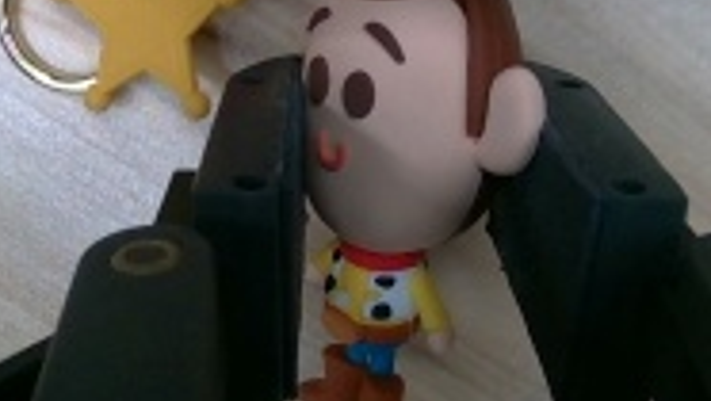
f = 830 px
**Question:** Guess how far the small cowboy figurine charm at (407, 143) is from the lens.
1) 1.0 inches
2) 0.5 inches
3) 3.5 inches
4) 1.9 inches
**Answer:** 3

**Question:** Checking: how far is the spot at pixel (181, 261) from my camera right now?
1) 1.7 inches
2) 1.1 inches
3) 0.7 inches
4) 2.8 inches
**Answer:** 4

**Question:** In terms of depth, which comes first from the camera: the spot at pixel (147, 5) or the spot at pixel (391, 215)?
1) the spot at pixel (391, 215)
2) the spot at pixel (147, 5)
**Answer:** 1

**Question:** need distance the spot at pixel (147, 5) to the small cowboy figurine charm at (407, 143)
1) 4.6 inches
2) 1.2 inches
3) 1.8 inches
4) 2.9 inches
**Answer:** 3

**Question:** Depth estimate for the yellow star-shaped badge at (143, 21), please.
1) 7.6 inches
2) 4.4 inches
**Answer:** 2

